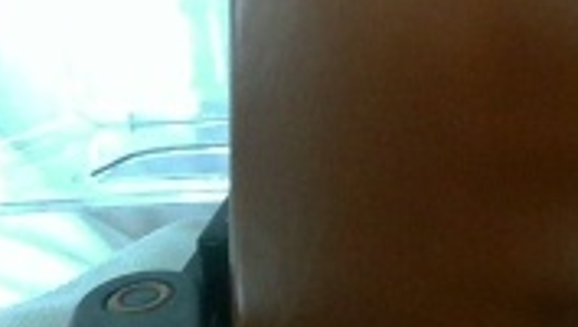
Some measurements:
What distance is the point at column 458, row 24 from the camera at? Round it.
roughly 6 centimeters

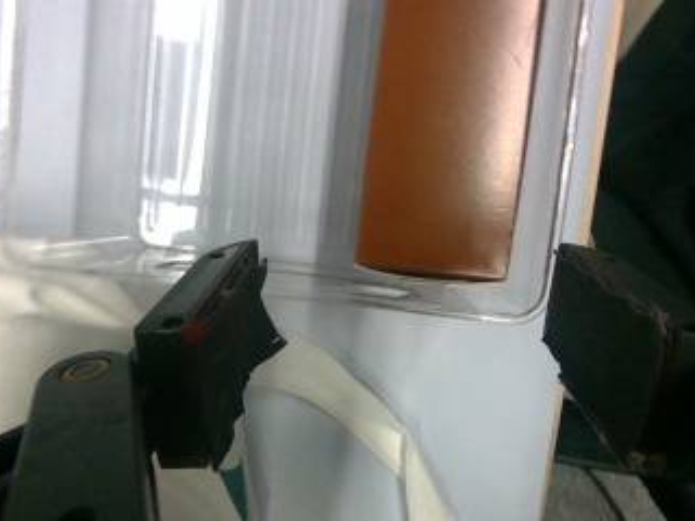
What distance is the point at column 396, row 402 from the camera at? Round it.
roughly 22 centimeters

